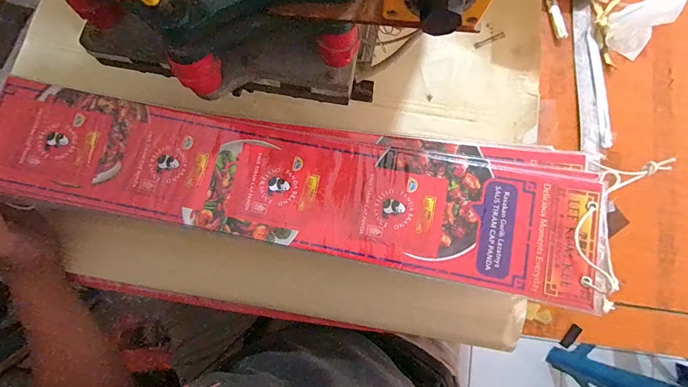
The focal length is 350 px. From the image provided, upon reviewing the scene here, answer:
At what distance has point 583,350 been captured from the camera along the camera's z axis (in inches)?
43.67

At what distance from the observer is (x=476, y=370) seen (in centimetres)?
115.9

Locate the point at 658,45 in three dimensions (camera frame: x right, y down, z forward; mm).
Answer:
(437, -206, 492)

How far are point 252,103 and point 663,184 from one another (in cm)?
53.4

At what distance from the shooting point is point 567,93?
469 mm

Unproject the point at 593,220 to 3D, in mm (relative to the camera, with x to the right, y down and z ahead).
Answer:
(207, 22, 295)

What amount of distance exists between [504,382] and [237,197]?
1.220m

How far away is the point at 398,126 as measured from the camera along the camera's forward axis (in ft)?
1.481

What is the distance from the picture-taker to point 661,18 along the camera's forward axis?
450mm

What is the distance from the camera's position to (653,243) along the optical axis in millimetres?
438

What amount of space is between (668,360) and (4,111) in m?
1.736

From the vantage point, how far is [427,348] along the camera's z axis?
566 mm

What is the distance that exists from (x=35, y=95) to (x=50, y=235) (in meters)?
0.156

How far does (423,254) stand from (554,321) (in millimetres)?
237

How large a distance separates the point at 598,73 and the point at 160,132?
54.8 cm

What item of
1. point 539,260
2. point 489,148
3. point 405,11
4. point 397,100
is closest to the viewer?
point 405,11

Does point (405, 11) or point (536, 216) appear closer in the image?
point (405, 11)

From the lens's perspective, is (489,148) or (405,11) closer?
(405,11)

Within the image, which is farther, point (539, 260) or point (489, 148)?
point (489, 148)

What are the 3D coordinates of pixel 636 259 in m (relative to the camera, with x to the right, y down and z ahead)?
(0.358, 0.081, 0.437)

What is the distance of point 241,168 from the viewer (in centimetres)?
32.7

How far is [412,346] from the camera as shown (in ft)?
1.865

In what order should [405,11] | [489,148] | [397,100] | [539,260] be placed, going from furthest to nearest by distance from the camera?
[397,100]
[489,148]
[539,260]
[405,11]
